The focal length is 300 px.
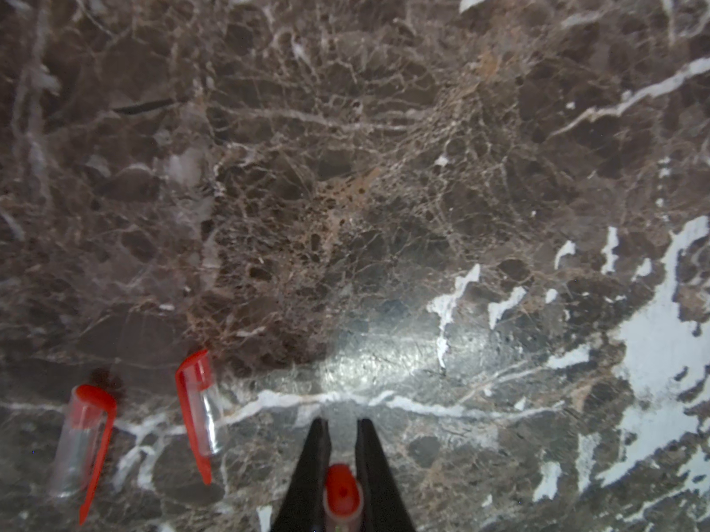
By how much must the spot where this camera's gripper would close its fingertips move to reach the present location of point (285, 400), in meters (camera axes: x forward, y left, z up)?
(0.025, 0.023, 0.000)

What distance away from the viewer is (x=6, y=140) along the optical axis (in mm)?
81

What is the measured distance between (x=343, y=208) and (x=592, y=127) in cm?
10.7

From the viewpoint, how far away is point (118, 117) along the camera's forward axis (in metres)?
0.087

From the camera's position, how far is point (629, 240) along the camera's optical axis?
0.143 metres

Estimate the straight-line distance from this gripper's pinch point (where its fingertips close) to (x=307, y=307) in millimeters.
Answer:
42

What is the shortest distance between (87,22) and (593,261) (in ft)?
0.665

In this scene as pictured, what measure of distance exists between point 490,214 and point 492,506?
0.465 feet

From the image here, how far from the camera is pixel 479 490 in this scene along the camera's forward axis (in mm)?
154

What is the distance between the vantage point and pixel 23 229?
3.39 inches

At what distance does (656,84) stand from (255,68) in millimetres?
160

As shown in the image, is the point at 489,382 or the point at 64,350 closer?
the point at 64,350

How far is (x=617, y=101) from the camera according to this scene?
126 millimetres

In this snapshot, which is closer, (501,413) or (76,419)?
(76,419)

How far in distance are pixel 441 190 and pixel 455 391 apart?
3.30 inches

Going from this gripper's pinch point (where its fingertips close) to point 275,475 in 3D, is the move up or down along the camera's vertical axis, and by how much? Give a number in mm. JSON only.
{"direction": "down", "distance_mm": 32}

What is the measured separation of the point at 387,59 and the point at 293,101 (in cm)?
3.5

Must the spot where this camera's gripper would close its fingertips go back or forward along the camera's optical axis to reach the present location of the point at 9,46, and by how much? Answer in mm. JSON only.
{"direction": "back", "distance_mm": 17}

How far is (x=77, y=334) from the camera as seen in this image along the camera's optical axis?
96mm

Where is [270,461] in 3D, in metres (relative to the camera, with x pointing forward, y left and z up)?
(0.123, 0.035, -0.076)

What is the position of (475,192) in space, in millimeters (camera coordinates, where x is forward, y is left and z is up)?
(119, -47, 27)

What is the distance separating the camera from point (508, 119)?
0.383 ft

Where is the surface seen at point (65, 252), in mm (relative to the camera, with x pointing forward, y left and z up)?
(90, 92, 4)

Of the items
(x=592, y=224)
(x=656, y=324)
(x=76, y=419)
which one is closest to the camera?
(x=76, y=419)

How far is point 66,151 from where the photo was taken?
0.085 m

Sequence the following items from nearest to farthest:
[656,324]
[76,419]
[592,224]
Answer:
[76,419], [592,224], [656,324]

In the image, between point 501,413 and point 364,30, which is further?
point 501,413
